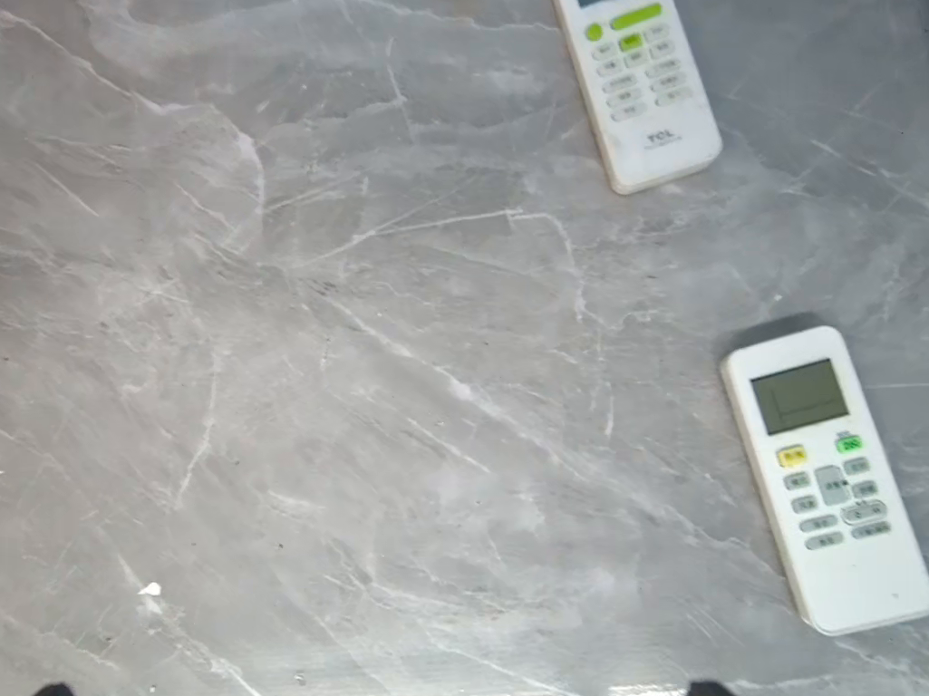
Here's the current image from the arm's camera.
- Could you tell me the width of the white remote control at 829,490, in cm? Round it.
- 6 centimetres
